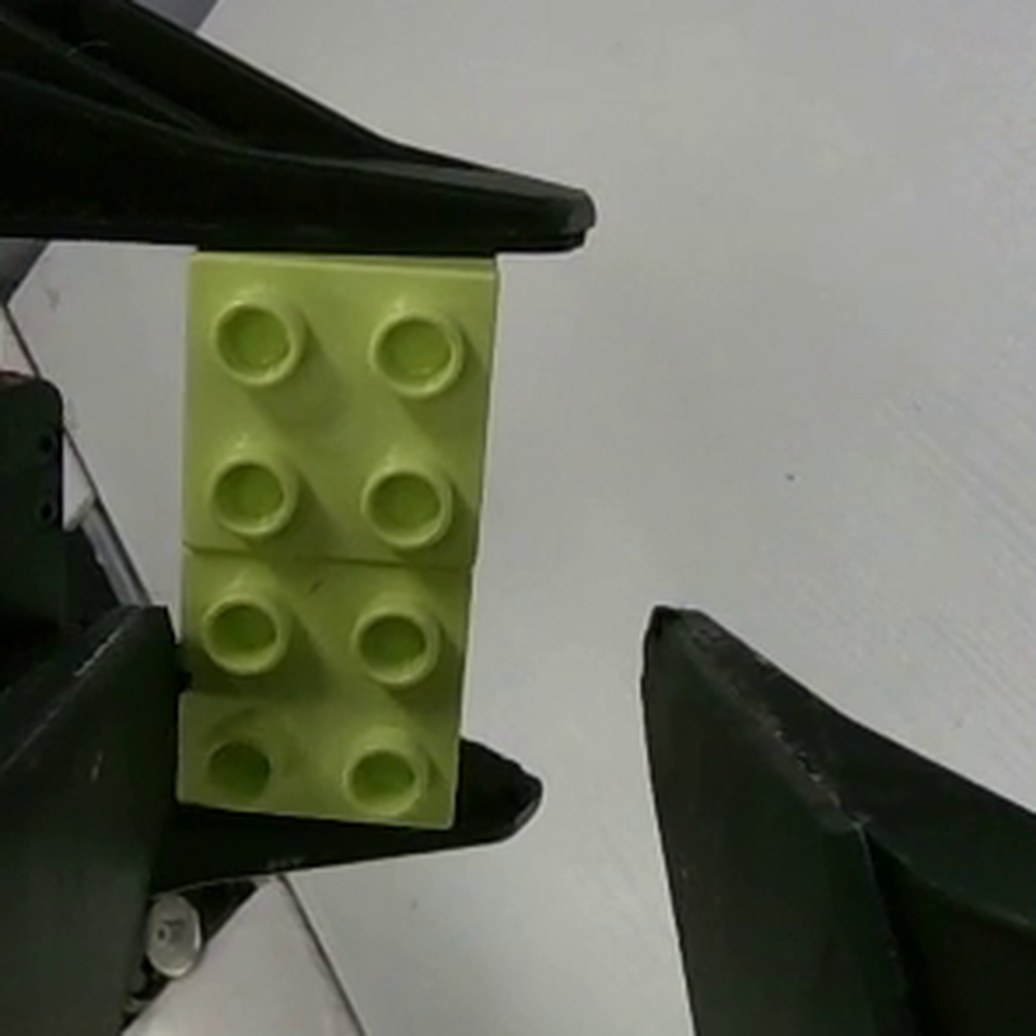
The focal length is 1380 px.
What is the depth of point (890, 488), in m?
0.382
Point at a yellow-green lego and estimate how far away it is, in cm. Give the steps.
Pixel: (327, 666)
Edge pixels: (194, 680), (460, 701)
Apparent size = sqrt((460 - 194)**2 + (701 - 680)**2) = 267 px
Physical size ~ 2.9 cm
Depth = focal length * physical size / apparent size = 1380 * 2.9 / 267 = 15.0 cm
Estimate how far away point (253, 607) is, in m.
0.147
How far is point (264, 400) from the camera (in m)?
0.140
